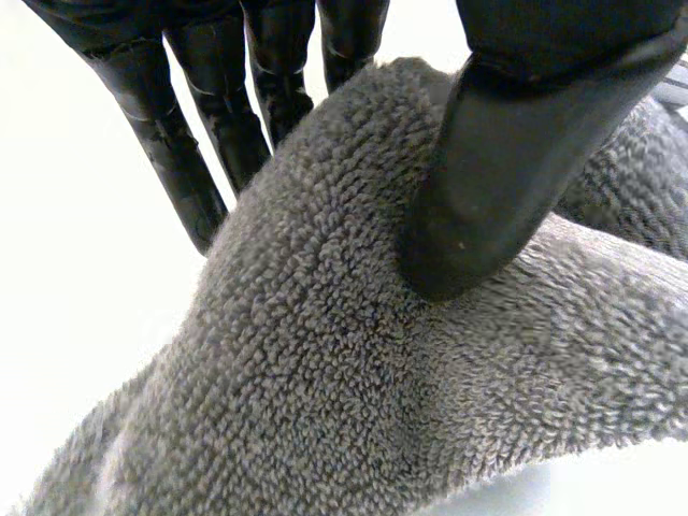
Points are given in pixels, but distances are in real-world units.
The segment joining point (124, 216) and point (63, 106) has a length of 16.5 cm.
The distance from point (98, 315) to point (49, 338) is 5.7 cm.
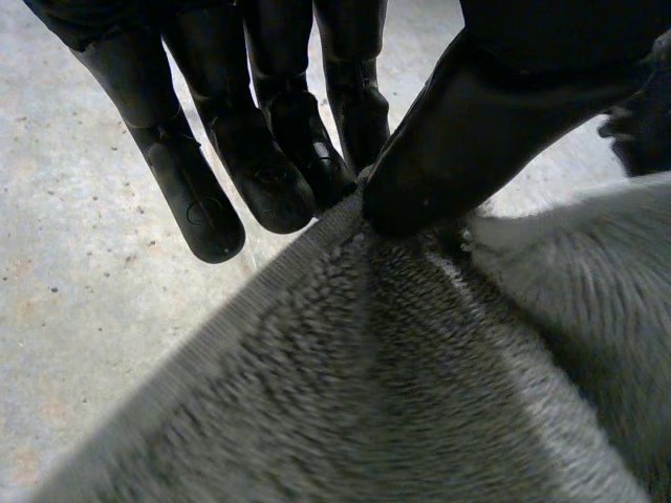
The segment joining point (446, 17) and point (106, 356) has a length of 118.7 cm.
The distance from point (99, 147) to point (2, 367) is 37.3 cm.
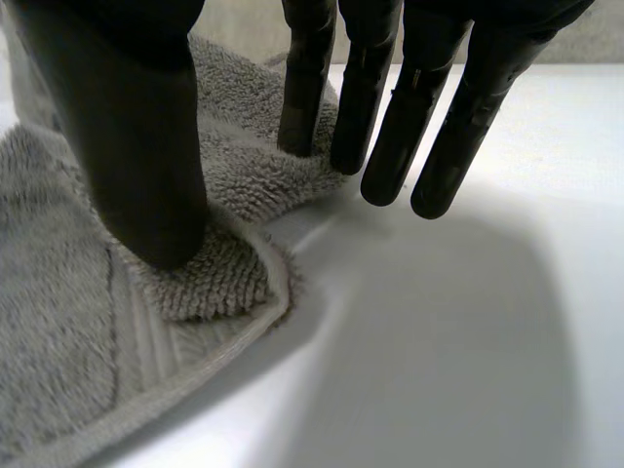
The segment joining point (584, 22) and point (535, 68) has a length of 9.4 cm.
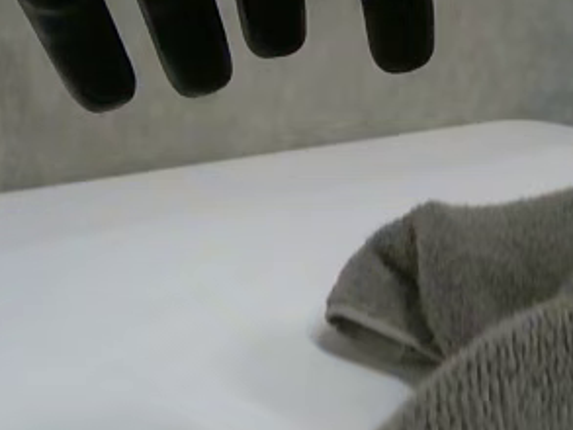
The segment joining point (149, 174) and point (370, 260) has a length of 42.4 cm.
